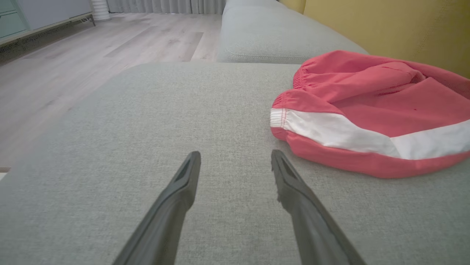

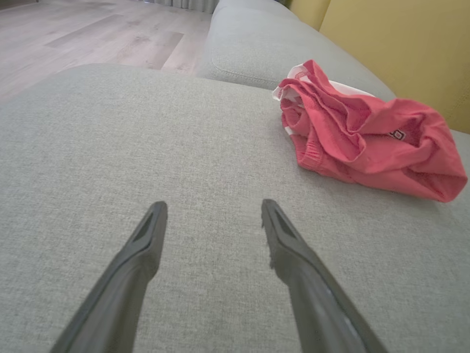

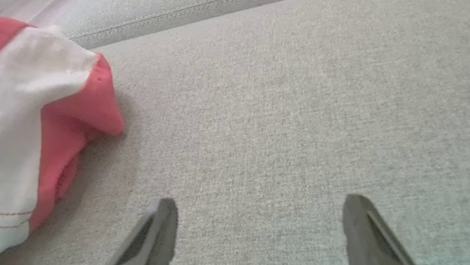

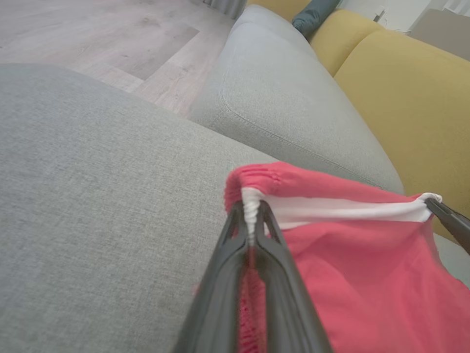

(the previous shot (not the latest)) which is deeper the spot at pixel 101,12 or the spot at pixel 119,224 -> spot at pixel 101,12
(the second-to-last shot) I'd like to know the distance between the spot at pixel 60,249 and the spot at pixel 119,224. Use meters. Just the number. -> 0.028
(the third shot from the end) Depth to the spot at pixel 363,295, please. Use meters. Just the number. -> 0.166
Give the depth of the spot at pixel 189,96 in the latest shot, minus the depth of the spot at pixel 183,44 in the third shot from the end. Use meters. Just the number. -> -0.728
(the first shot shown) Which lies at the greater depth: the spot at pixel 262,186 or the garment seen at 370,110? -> garment seen at 370,110
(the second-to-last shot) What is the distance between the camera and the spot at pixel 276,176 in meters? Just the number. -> 0.172
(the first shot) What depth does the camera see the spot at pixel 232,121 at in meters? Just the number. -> 0.231
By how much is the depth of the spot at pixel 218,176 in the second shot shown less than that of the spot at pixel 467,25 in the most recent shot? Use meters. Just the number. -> 0.787
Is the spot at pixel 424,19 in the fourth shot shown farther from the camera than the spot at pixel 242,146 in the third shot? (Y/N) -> Y
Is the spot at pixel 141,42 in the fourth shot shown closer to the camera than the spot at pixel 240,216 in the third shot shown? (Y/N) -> N
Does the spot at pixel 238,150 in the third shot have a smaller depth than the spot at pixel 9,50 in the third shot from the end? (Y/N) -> Y
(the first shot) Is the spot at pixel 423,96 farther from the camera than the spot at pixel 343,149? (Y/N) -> Y
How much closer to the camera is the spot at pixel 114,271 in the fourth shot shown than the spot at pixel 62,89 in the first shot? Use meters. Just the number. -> 0.886
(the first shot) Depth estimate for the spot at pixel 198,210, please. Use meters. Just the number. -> 0.154
